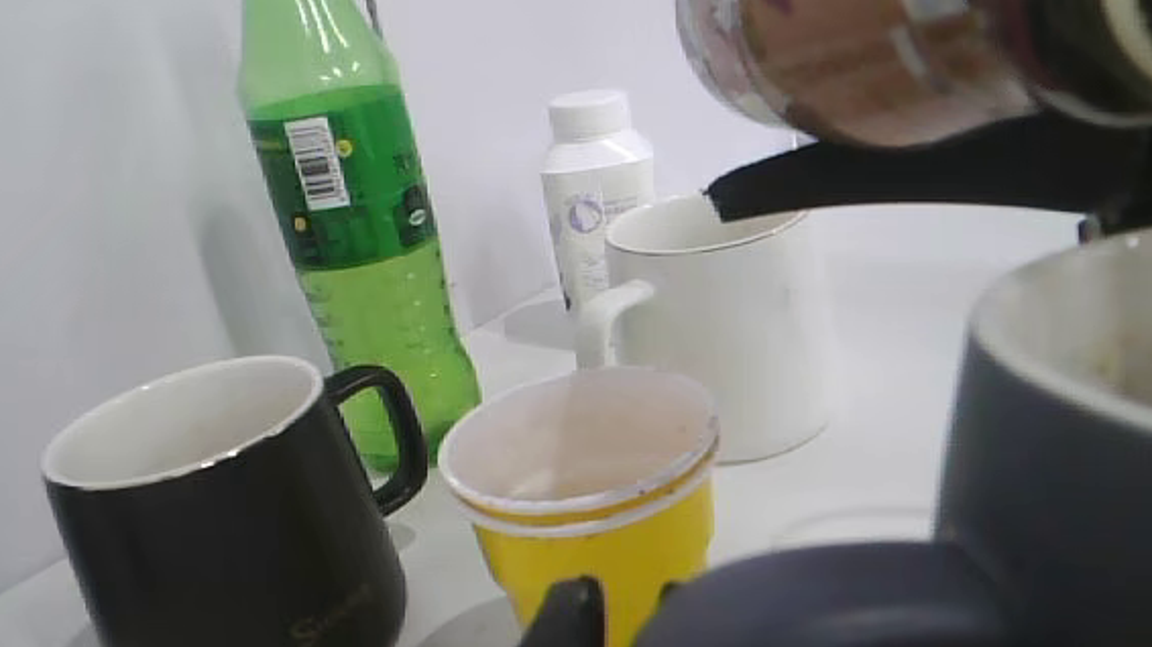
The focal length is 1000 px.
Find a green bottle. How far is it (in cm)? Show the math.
Position in the image: (351, 198)
Edge pixels: (272, 208), (422, 169)
Span in the image = sqrt((422 - 272)^2 + (208 - 169)^2) = 155 px
Actual span ≈ 6.0 cm
Distance = focal length * actual span / span in the image = 1000 * 6.0 / 155 = 38.7 cm
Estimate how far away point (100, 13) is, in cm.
40.9
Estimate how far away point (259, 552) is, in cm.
27.9
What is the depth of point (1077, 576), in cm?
7.4
